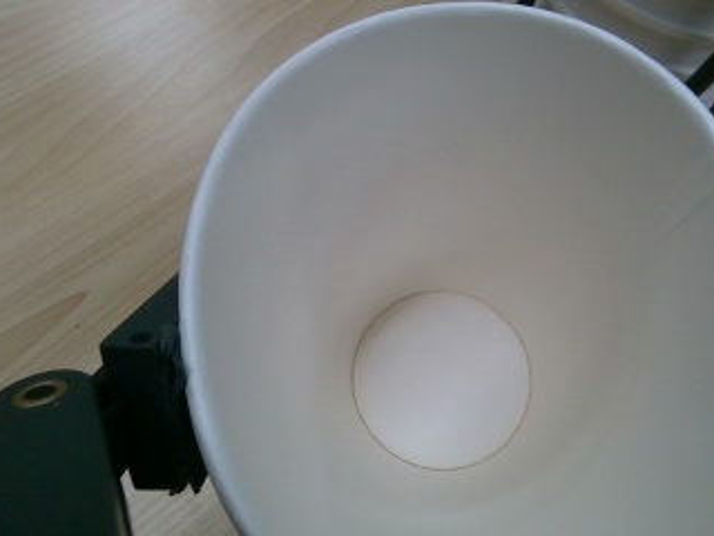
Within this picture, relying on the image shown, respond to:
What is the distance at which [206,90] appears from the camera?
248 millimetres

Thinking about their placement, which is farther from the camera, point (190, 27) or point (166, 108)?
point (190, 27)

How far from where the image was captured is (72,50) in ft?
0.837

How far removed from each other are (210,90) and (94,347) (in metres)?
0.134

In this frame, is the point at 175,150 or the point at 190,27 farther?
the point at 190,27

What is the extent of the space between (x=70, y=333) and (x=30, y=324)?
1.6 cm

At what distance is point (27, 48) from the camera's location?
25.4 centimetres

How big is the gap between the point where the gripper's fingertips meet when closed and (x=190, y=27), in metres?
0.230

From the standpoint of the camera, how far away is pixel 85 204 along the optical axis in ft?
0.714

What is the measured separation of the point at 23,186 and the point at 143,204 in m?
0.052

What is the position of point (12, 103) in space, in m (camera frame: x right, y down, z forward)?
(-0.161, -0.077, 0.239)

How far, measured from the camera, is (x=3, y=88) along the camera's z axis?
242mm

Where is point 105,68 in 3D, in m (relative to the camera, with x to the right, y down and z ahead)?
(-0.125, -0.100, 0.251)

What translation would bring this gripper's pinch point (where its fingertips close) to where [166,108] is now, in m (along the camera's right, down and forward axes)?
(-0.111, -0.079, 0.131)

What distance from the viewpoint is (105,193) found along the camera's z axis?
0.723 feet

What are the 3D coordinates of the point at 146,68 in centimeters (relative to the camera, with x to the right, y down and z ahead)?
(-10.6, -10.1, 25.2)

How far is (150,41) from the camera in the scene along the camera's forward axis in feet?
0.854

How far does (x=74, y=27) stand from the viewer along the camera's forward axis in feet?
0.858

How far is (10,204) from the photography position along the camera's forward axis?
0.710ft

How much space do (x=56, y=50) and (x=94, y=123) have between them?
5.4cm

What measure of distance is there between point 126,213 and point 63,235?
0.025m

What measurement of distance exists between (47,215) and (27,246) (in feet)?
0.051
